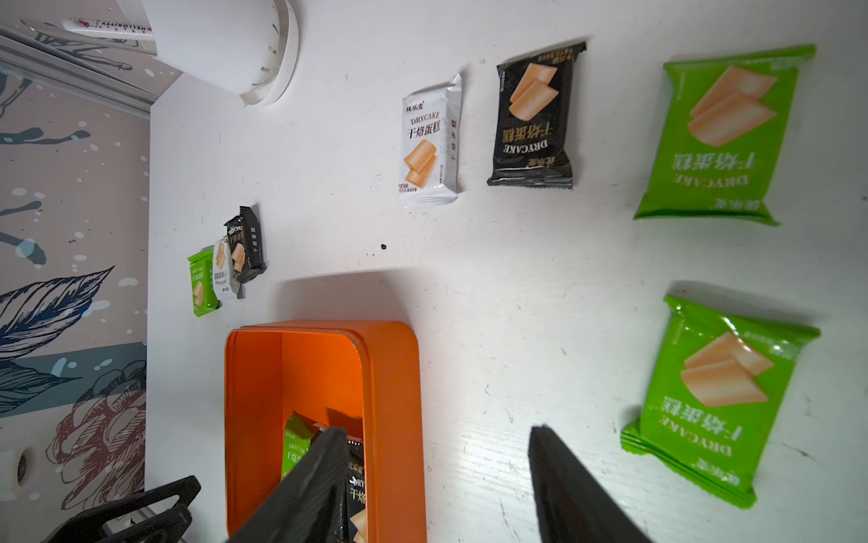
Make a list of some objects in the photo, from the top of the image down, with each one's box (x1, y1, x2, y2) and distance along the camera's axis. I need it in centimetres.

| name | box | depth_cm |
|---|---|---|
| white cylindrical container | [144, 0, 298, 105] | 30.4 |
| black snack packet | [487, 42, 586, 189] | 18.6 |
| green snack packet | [634, 45, 816, 226] | 14.0 |
| white snack packet | [399, 73, 462, 208] | 22.5 |
| black snack packet | [225, 206, 265, 283] | 35.5 |
| white snack packet | [212, 237, 239, 299] | 38.1 |
| green snack packet | [188, 248, 219, 317] | 41.1 |
| green snack packet | [621, 296, 820, 509] | 13.8 |
| orange plastic box | [225, 321, 426, 543] | 19.0 |
| green snack packet | [281, 414, 314, 480] | 27.9 |
| black snack packet | [345, 439, 367, 543] | 22.3 |

